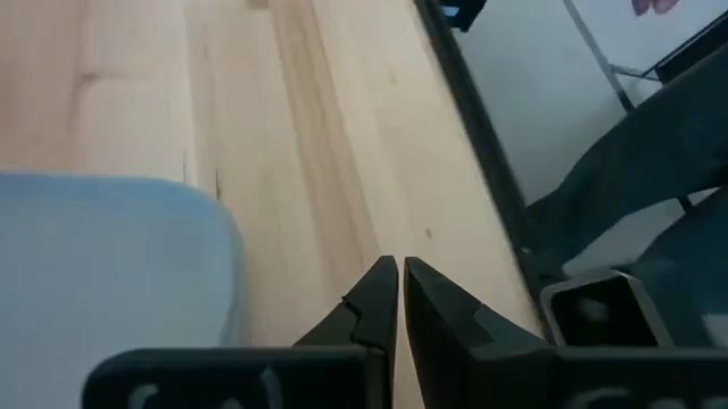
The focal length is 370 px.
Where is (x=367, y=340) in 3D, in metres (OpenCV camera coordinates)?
(0.000, 0.021, 0.059)

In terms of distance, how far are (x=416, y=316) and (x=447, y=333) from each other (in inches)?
0.80

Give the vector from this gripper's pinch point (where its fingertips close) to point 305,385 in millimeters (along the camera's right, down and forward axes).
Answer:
(-16, -2, -74)

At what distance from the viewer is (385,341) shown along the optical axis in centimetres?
6.0

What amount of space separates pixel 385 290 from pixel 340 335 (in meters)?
0.02

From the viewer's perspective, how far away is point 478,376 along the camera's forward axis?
0.06 m

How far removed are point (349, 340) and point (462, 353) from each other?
0.73 inches

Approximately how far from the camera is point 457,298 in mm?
77

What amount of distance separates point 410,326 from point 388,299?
0.02 meters

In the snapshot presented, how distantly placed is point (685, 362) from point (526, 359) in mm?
15

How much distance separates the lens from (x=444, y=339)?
0.224ft

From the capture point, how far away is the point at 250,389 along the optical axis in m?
0.04

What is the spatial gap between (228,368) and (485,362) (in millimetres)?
36

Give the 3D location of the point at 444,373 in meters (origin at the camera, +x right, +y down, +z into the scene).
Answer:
(0.015, 0.031, 0.069)

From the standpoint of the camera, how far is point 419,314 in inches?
3.32

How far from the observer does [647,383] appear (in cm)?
3.6

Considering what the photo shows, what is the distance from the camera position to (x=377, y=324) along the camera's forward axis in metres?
0.07

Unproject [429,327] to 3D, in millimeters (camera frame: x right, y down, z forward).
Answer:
(13, 25, 77)

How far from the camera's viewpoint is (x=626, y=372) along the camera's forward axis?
0.04 metres
